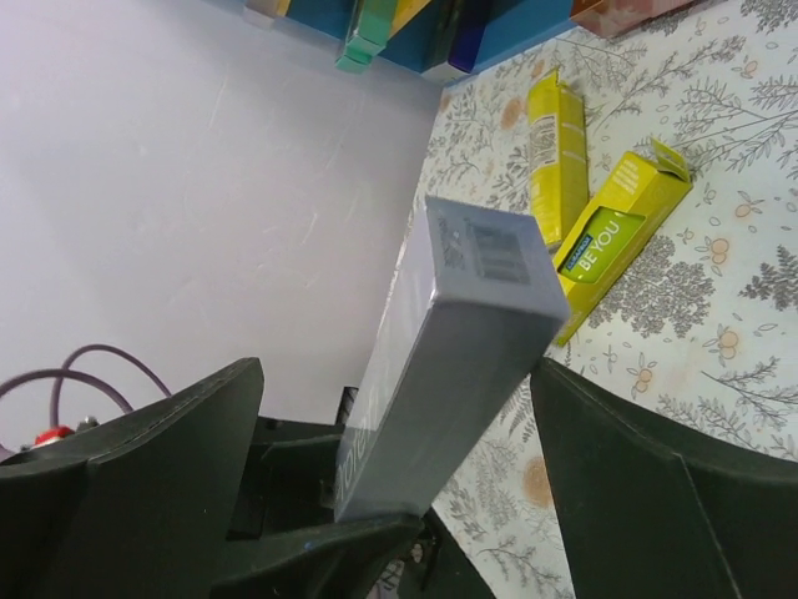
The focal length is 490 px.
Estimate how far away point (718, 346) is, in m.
0.29
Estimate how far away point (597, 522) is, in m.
0.10
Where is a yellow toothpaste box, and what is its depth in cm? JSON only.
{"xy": [557, 150], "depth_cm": 42.2}
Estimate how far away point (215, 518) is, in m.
0.11
